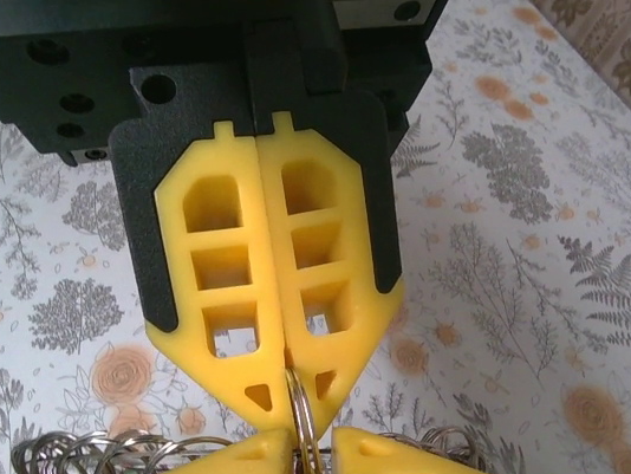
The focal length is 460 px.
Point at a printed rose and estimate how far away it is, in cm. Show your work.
Location: (121, 375)
Edges: (92, 376), (151, 376)
Span in the image = 151 - 92 = 59 px
True span ≈ 3.9 cm
Distance from the camera = focal length × true span / span in the image = 460 × 3.9 / 59 = 30.4 cm
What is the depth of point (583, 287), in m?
0.40
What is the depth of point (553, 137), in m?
0.49
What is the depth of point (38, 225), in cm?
36.4
